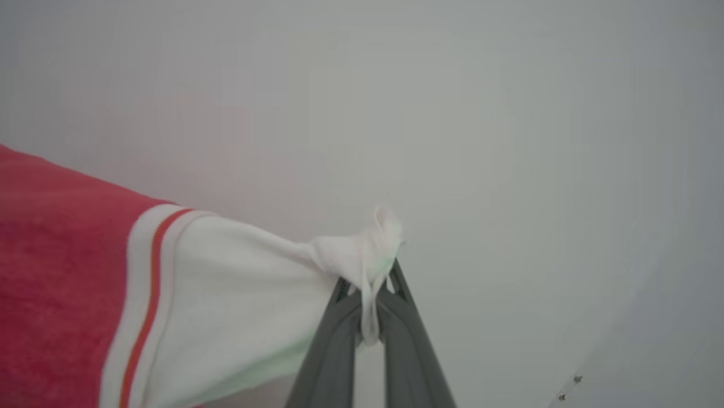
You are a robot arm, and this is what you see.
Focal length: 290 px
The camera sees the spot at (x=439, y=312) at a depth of 29.8 centimetres.
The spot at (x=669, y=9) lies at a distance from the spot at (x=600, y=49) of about 9.2 centimetres.
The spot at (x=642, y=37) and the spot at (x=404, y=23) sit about 24.1 centimetres from each other.
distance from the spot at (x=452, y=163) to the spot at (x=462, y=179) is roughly 1.8 centimetres
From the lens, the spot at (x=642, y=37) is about 26.8 centimetres away.
